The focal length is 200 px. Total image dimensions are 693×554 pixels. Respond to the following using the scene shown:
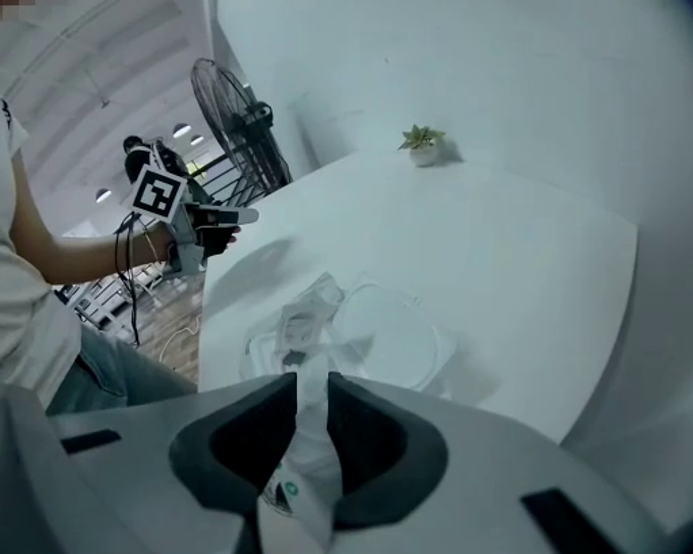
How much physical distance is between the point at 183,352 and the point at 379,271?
1.700m

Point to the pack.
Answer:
(305, 463)

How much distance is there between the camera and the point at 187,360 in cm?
115.4

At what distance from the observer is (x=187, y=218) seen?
215 mm

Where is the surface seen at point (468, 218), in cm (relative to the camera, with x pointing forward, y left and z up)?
(25.8, -16.7, 7.7)

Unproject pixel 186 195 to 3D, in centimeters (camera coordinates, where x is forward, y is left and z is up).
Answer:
(21.3, 21.1, 11.0)

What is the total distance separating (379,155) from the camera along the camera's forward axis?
0.583 m

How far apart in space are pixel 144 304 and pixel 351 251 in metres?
3.061

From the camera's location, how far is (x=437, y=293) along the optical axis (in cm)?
19.3

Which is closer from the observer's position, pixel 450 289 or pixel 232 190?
pixel 450 289

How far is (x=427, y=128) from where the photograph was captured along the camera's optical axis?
1.235 feet

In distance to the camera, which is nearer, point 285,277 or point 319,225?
point 285,277

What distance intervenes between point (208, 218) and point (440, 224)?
0.321 metres

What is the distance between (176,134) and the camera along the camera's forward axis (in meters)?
2.883

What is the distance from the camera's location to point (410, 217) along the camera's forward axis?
295mm

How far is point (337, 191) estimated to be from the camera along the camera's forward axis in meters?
0.451

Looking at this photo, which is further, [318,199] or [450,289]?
[318,199]

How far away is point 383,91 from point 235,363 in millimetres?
666
